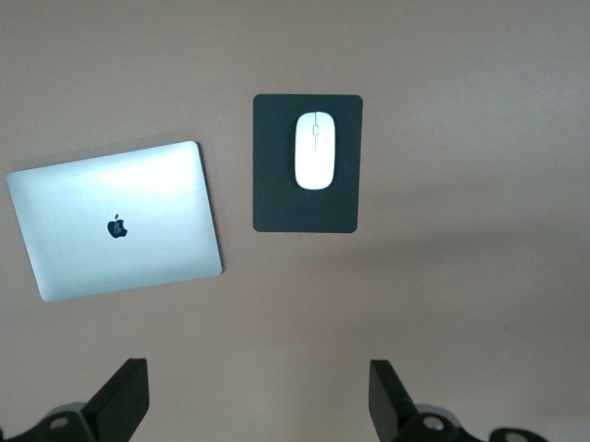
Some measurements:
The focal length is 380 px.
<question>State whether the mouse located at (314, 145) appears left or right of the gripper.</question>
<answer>right</answer>
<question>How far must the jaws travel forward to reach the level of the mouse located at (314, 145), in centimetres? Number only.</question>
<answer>40.5</answer>
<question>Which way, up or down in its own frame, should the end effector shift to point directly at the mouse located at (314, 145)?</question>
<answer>up</answer>
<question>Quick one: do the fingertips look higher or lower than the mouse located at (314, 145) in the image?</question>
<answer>lower</answer>
